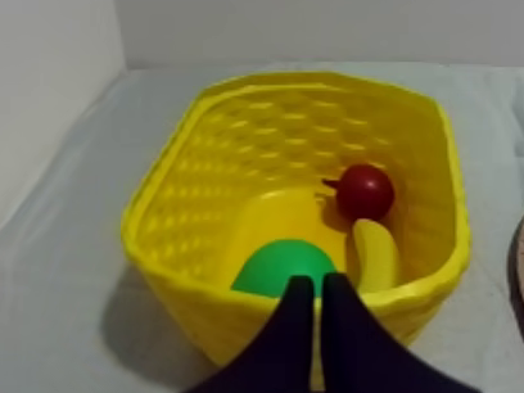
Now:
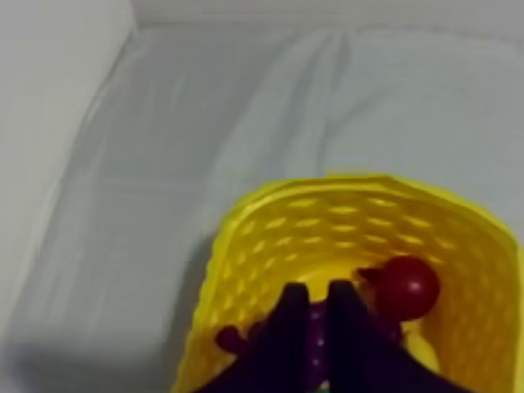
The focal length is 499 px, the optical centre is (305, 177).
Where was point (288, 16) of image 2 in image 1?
[253, 55]
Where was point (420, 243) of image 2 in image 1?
[363, 148]
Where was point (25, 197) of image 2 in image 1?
[19, 153]
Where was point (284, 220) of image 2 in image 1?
[244, 123]
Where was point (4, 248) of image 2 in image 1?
out of view
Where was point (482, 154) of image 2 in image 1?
hidden
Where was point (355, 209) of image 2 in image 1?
[304, 116]
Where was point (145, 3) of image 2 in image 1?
[136, 48]
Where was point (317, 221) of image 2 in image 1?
[273, 130]
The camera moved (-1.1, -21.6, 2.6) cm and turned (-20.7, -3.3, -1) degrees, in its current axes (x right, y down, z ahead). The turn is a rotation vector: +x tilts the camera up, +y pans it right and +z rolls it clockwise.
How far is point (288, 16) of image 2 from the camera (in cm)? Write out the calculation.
Same point in image 1: (253, 55)
Lens distortion: too large to triangulate
Depth by eye: about 55.3 cm
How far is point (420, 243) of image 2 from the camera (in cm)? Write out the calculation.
Same point in image 1: (363, 148)
Lens distortion: small
Without the rotation = (363, 148) rotated by (20.7, 3.3, 1) degrees = (402, -45)
Parallax in y = -45 - 243 = -288 px
Pixels from centre = -45 - 177 = -222 px
Depth = (focal length * move down - pixels from centre * move ahead) / parallax = (499 * (-21.6) - (-222) * 2.6) / (-288) = (-10778.4 - (-577.2)) / (-288) = -10201.2 / (-288) = 35.4 cm
